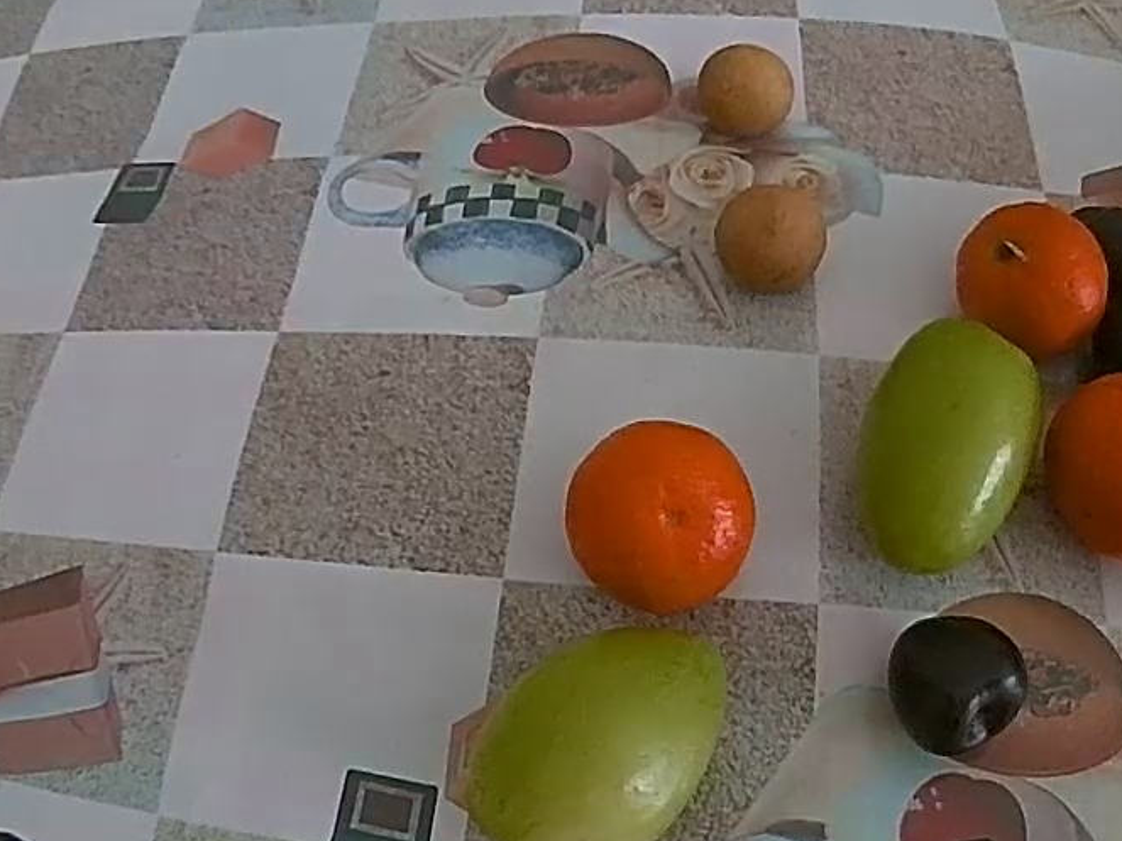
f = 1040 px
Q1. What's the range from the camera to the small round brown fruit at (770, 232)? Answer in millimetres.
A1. Around 220 millimetres.

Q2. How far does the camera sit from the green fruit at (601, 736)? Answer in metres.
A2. Somewhere near 0.171 metres.

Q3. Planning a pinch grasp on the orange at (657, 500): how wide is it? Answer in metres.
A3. It measures about 0.036 metres.

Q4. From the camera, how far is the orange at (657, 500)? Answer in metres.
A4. Somewhere near 0.188 metres.

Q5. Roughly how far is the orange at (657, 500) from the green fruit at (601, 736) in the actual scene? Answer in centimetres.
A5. ~4.5 centimetres

